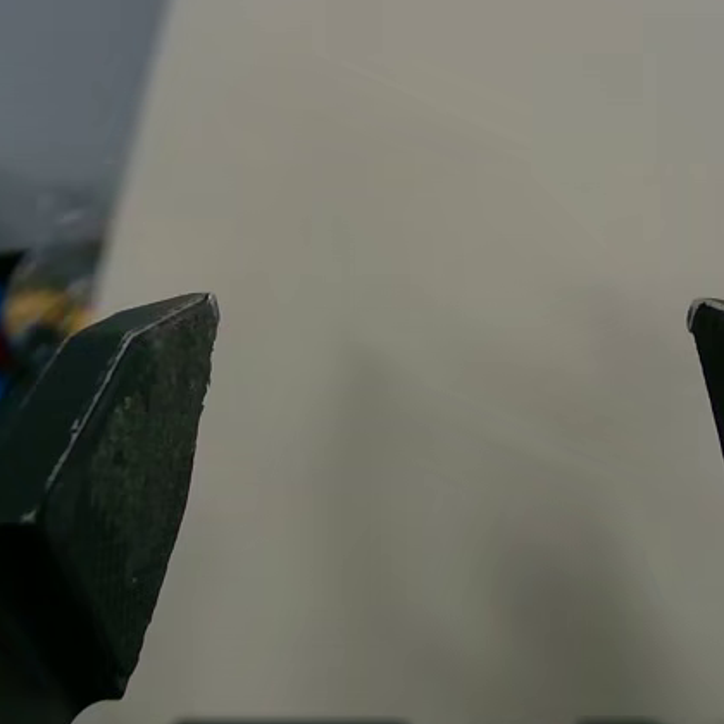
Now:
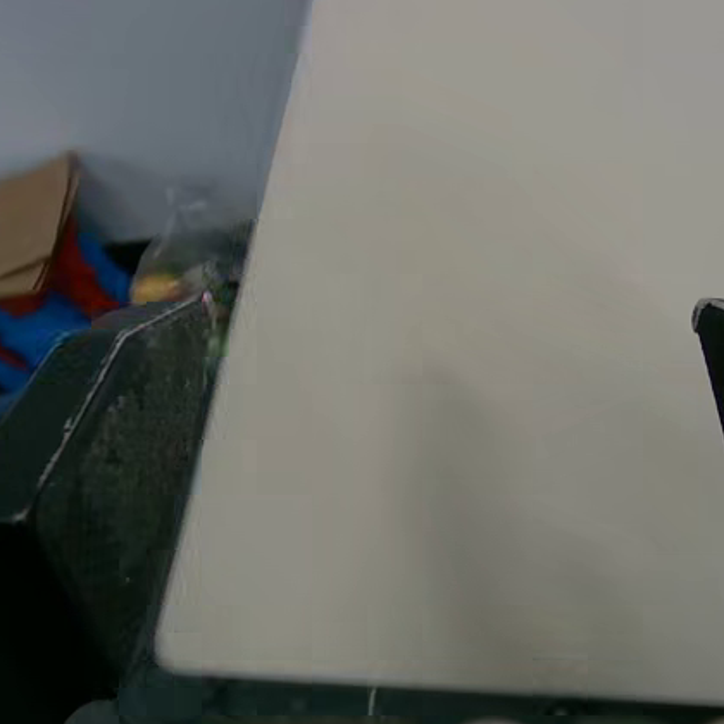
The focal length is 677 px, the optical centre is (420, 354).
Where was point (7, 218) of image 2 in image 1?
out of view
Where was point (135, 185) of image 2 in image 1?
[1, 192]
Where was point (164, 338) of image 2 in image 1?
on the gripper
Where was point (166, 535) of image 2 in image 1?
on the gripper
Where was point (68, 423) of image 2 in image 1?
on the gripper
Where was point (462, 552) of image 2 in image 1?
out of view
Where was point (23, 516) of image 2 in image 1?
on the gripper
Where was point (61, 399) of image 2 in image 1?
on the gripper
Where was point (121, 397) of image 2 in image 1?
on the gripper
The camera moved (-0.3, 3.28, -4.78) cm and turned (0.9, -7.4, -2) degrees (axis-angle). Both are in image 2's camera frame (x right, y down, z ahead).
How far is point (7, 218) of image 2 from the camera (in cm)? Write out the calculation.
Same point in image 1: out of view, so can't triangulate
Depth by eye ≈ 85.6 cm
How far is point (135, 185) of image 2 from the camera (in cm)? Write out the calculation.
Same point in image 1: (1, 192)
Lens distortion: small
With the camera's turn undone = (1, 192) rotated by (-0.9, 7.4, 2) degrees = (120, 201)
Parallax in y = 201 - 185 = 16 px
Pixels from centre = 201 - 354 = -153 px
Depth = (focal length · move down - pixels from centre · move ahead) / parallax = (677 · 3.28 - (-153) · (-4.78)) / 16 = (2220.56 - 731.34) / 16 = 1489.22 / 16 = 93.1 cm
